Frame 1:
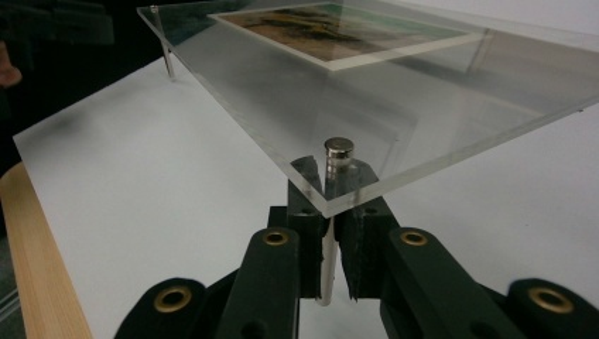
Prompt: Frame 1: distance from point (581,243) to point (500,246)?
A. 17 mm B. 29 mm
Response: B. 29 mm

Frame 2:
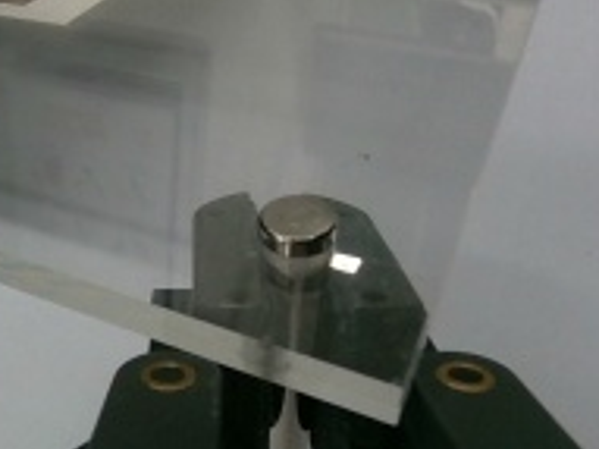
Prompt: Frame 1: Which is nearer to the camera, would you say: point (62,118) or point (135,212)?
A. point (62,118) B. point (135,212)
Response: B. point (135,212)

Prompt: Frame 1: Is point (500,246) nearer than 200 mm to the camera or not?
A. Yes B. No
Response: A. Yes

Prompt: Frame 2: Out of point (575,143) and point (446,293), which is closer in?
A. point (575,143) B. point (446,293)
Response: B. point (446,293)

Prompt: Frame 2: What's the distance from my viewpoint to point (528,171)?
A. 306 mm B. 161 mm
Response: B. 161 mm

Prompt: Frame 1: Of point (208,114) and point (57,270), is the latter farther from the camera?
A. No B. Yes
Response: A. No

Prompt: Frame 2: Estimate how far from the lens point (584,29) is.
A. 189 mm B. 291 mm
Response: A. 189 mm

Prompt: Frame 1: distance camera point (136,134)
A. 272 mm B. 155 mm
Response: A. 272 mm

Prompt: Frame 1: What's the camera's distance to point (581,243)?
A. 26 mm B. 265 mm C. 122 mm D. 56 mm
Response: C. 122 mm

